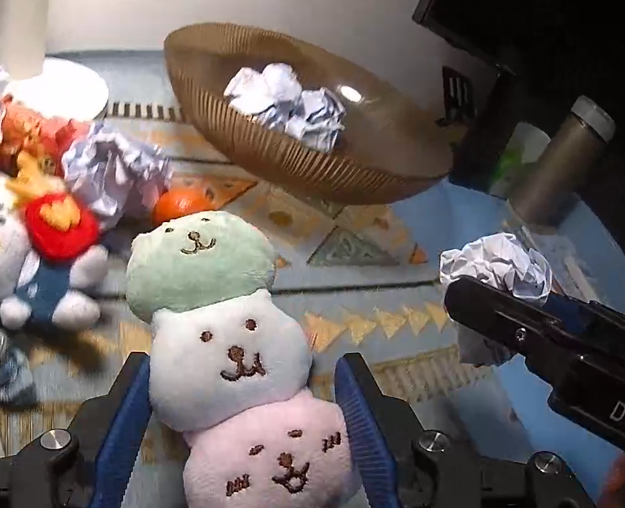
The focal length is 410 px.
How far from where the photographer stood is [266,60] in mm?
421

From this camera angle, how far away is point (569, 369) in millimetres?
104

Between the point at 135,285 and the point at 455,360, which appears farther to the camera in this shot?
the point at 455,360

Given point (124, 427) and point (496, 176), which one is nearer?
point (124, 427)

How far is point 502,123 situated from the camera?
0.471m

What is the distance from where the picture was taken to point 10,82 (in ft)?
0.835

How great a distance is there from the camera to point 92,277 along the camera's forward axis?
0.164 m

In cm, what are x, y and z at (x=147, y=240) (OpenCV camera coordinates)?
(-5.6, -0.5, 13.2)

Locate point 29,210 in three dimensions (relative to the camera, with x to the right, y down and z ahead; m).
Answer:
(-0.125, -0.020, 0.150)

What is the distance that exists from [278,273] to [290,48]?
0.974ft

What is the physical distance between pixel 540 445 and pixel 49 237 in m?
0.342

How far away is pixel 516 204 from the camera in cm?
53.2

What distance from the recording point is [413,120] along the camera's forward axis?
1.338 feet

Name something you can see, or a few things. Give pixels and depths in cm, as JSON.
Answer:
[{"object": "dango plush", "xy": [227, 344], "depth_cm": 11.1}]

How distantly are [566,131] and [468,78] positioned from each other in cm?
17.7

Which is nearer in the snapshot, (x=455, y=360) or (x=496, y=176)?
(x=455, y=360)

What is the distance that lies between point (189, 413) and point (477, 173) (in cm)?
50.8

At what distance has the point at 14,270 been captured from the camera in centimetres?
14.2
